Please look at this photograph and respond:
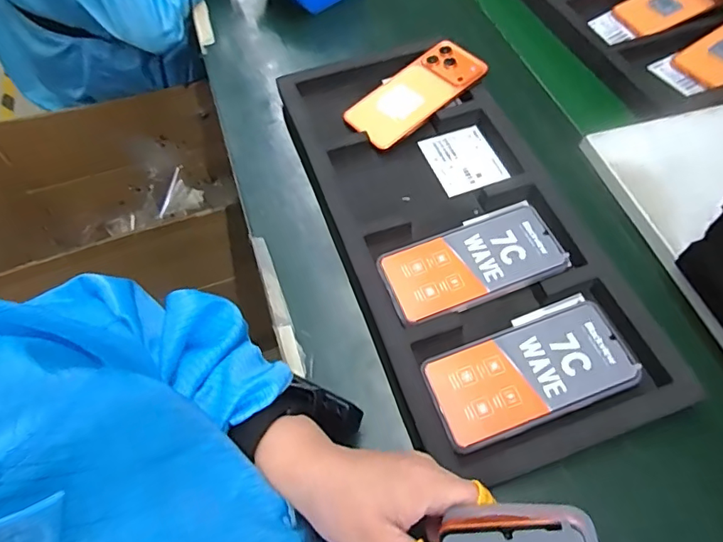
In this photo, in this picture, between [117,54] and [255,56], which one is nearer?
[255,56]

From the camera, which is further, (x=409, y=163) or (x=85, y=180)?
(x=85, y=180)

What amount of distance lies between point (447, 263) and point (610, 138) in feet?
0.813

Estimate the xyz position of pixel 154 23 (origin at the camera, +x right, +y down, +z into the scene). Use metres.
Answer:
(-0.277, -0.332, 0.662)

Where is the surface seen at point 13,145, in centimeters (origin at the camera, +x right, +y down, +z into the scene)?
(-67.6, -24.4, 96.9)

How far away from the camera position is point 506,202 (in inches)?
19.31

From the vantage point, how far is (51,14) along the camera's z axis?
2.596 feet

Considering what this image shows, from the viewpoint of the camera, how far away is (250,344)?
354mm

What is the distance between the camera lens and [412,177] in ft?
1.717

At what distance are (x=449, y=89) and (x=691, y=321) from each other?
1.123 feet

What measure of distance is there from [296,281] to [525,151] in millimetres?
279

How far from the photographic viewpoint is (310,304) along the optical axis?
46.5 centimetres

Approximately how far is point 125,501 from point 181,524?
0.031 m

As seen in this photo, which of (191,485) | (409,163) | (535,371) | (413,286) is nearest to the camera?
(191,485)

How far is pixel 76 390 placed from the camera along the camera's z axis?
0.664 feet

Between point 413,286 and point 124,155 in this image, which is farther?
point 124,155

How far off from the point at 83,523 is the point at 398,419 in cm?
24.9

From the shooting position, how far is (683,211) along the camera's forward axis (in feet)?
1.620

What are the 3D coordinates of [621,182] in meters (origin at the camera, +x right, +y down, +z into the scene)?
(0.266, -0.090, 0.493)

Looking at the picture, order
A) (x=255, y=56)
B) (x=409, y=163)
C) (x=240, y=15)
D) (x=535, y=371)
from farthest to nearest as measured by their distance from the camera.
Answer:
(x=240, y=15) > (x=255, y=56) > (x=409, y=163) > (x=535, y=371)

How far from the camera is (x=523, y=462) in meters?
0.356

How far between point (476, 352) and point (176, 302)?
23.9cm

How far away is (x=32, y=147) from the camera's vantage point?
0.988m
